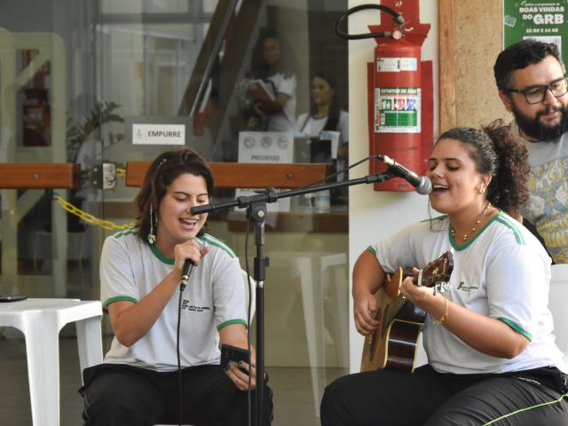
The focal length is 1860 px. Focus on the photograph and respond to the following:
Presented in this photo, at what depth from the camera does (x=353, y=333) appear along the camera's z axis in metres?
7.35

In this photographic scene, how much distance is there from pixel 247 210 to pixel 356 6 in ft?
8.97

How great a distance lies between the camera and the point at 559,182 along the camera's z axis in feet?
19.1

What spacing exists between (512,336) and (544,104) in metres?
1.13

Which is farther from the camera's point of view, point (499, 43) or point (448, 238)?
point (499, 43)

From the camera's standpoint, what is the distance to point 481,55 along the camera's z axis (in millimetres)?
7117

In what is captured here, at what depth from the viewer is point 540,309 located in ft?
16.2

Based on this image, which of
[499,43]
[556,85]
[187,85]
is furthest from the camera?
[187,85]

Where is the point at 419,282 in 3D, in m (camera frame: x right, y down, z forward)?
(0.36, 0.18, 4.89)

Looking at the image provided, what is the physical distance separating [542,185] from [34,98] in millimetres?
3788

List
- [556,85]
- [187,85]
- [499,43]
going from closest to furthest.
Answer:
[556,85], [499,43], [187,85]

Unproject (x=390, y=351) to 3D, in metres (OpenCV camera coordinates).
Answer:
(0.31, 0.40, 5.36)

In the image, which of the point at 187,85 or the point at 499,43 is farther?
the point at 187,85

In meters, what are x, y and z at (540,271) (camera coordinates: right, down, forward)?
(0.68, 0.16, 4.97)

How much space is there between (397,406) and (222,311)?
0.64m

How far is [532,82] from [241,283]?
1091 millimetres

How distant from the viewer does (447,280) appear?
184 inches

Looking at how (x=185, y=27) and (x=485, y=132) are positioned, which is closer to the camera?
(x=485, y=132)

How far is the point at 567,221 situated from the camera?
5.80 meters

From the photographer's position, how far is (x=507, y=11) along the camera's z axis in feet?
23.4

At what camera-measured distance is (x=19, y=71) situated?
355 inches

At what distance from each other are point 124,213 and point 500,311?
13.3ft

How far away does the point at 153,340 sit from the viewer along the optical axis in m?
5.52
